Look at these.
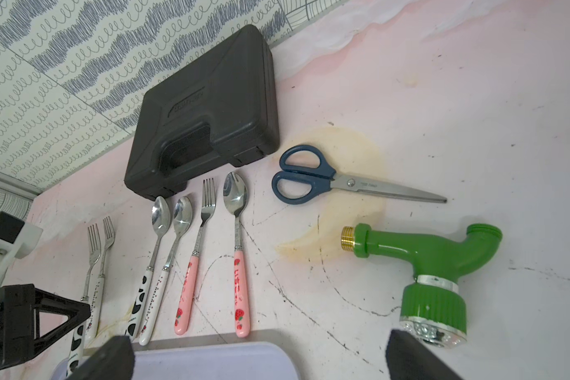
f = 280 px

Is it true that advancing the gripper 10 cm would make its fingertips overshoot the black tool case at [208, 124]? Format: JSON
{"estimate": false}

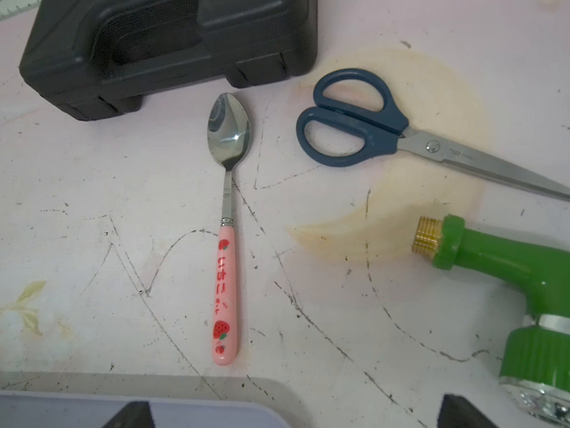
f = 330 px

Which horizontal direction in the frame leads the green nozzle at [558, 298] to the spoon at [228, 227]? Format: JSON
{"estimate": "left"}

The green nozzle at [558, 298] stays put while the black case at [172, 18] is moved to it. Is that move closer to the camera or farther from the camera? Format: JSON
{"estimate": "closer"}

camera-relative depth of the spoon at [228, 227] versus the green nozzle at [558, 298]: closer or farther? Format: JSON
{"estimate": "farther"}

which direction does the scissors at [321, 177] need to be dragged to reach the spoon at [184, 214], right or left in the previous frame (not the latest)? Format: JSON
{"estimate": "left"}

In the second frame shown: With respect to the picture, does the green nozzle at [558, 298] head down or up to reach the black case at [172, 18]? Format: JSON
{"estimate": "up"}

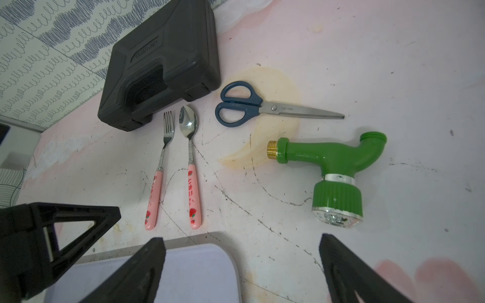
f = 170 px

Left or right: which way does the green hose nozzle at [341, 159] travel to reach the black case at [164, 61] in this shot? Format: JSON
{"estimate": "left"}

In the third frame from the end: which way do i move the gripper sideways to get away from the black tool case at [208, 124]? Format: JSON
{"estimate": "right"}

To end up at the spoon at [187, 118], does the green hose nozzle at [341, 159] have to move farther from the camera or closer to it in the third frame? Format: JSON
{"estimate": "farther"}

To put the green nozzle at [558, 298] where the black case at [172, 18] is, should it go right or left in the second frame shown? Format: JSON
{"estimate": "left"}

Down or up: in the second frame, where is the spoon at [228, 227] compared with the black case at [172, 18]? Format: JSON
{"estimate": "down"}

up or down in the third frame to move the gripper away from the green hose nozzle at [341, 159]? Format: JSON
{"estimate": "down"}

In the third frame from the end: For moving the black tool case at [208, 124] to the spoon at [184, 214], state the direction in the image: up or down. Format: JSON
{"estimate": "down"}

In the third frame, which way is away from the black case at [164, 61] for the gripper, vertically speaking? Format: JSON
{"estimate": "down"}

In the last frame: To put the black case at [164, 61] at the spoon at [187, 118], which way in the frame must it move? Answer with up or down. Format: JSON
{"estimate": "down"}

